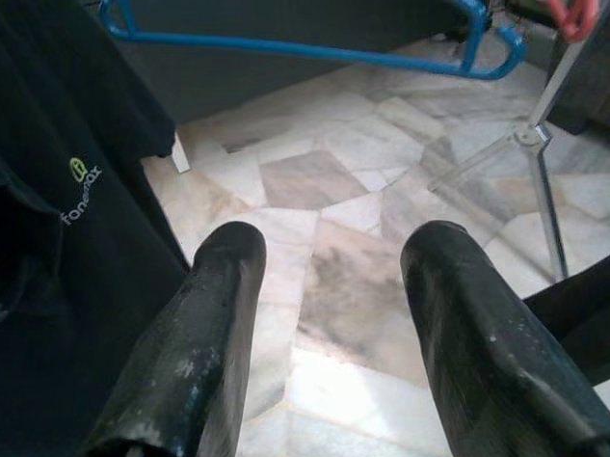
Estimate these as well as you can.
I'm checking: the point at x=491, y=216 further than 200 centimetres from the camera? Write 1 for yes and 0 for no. 0
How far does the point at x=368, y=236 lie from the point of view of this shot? It's roughly 97.7 centimetres from the lens.
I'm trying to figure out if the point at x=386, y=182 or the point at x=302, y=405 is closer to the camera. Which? That would be the point at x=302, y=405.
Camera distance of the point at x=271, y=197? Approximately 109.7 centimetres.
